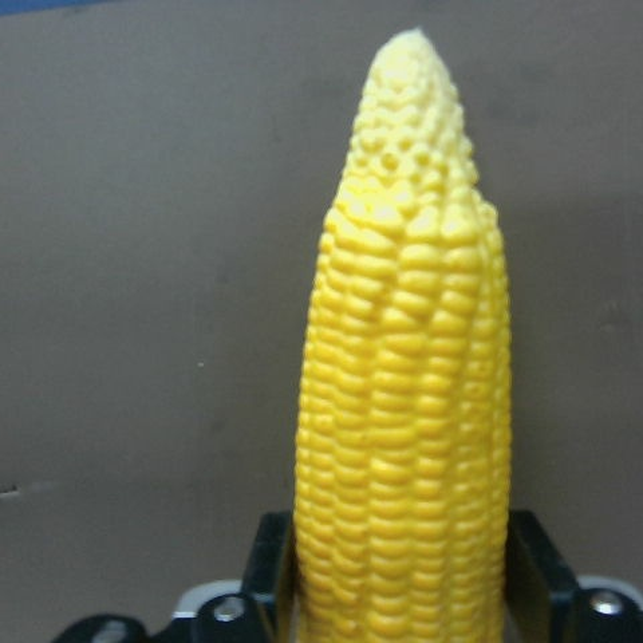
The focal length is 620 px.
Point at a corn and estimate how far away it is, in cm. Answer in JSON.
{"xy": [403, 438], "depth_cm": 11.3}
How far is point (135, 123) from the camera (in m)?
0.153
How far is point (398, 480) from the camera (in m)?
0.115
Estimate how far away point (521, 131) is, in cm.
13.9
